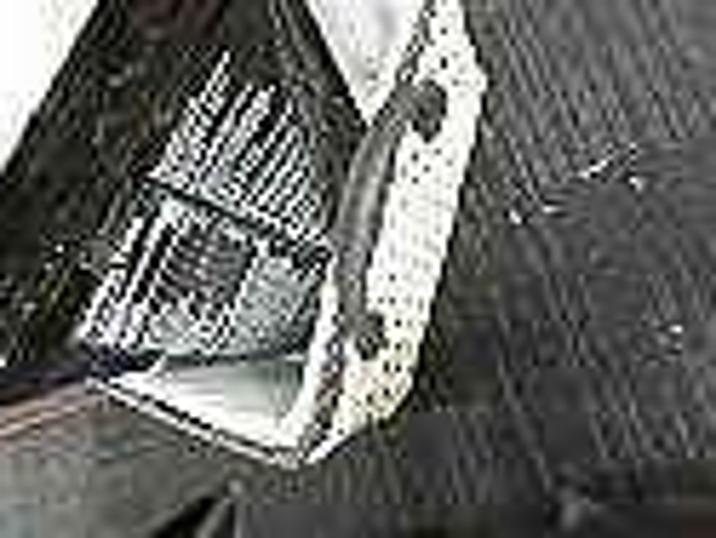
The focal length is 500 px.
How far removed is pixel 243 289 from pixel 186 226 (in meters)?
0.05

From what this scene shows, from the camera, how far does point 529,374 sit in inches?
14.88

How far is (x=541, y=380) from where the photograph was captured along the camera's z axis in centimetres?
37.5

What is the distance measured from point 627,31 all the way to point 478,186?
149mm

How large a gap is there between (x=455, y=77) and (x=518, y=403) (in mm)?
236

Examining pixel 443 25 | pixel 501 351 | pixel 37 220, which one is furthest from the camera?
pixel 501 351

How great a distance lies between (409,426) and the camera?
40.5cm

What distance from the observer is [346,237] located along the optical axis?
21.0cm

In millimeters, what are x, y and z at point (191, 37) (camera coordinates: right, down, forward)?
(-67, -94, 198)

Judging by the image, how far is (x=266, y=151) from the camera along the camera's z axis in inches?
10.19

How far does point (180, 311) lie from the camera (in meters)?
0.26

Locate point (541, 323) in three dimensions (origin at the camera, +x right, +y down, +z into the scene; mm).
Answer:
(135, 40, 379)

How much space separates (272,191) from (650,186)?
266mm

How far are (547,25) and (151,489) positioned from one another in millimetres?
550

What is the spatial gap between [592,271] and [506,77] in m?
0.17

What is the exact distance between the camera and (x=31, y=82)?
16.66 inches

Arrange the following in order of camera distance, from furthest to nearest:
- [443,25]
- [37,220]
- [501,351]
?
1. [501,351]
2. [443,25]
3. [37,220]

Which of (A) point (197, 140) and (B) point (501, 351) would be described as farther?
(B) point (501, 351)

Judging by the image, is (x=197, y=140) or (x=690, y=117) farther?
(x=690, y=117)

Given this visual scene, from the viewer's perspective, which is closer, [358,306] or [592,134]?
[358,306]

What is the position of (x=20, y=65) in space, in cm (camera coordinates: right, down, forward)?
(-29.1, -17.6, 41.2)

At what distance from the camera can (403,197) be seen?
0.953 feet

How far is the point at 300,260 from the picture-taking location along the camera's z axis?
306 millimetres
